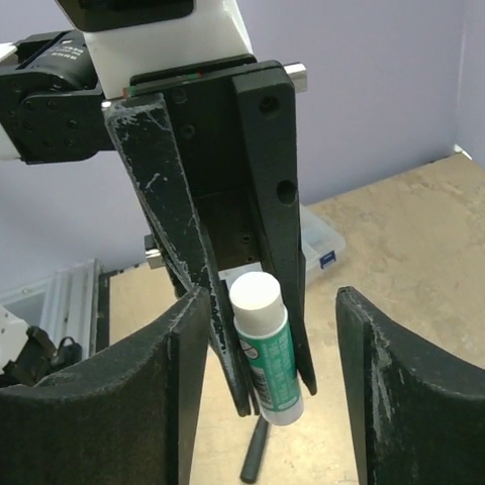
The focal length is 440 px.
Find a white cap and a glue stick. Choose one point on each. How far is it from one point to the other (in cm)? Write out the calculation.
White cap: at (256, 290), depth ≈ 14.9 cm
Glue stick: at (262, 325), depth ≈ 14.9 cm
Offset across the image ≈ 1.2 cm
Depth offset = 14.9 − 14.9 = 0.0 cm
Straight-line distance = √(offset across the image² + depth offset²) = √(1.2² + 0.0²) = 1.2 cm
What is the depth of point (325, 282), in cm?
67.9
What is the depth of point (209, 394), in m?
0.583
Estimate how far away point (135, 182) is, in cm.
16.1
